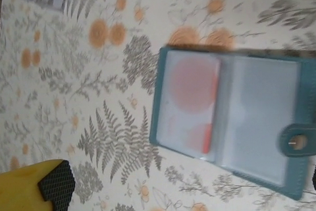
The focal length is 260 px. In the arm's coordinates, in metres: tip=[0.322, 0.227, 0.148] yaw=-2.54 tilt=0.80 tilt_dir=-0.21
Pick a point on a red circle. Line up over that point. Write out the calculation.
Red circle: at (191, 84)
Where the gripper would land: (287, 132)
Gap right in the image ≈ -0.085 m
Gap up in the image ≈ 0.041 m
Image right, in the arm's axes = (cos(yaw), sin(yaw)) = (cos(-2.54), sin(-2.54)) = (-0.824, -0.566)
Image up, in the arm's axes = (-sin(yaw), cos(yaw)) = (0.566, -0.824)
Move = gap right × image right + gap up × image up = -0.085 × (-0.824, -0.566) + 0.041 × (0.566, -0.824) = (0.093, 0.014) m
Target = tip + move = (0.322, 0.227) + (0.093, 0.014) = (0.415, 0.241) m
Length of the move = √(0.093² + 0.014²) = 0.094 m
Lined up already (within 0.02 m)? 0.094 ≥ 0.02, so no
